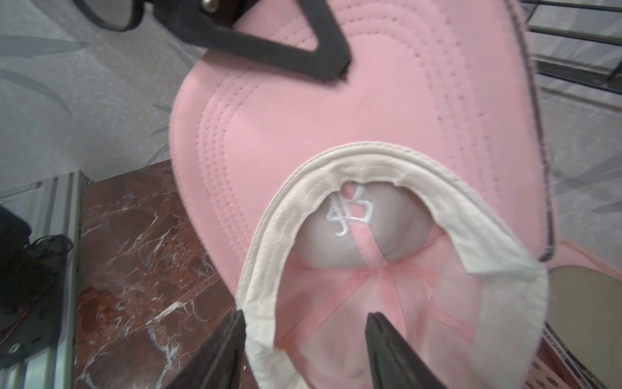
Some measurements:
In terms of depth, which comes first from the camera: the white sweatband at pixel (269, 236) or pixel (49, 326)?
When the white sweatband at pixel (269, 236) and pixel (49, 326) are compared by distance to the camera, the closer is the white sweatband at pixel (269, 236).
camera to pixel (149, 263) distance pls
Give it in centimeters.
The estimated depth of pixel (149, 263) from the camera is 38.3 centimeters.
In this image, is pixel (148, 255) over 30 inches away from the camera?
Nope
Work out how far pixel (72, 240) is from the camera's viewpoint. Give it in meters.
In camera coordinates, pixel (72, 240) has a depth of 0.411 meters.
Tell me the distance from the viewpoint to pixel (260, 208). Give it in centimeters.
Pixel (260, 208) is at a depth of 13.2 centimeters.
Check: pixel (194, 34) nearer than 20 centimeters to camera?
Yep
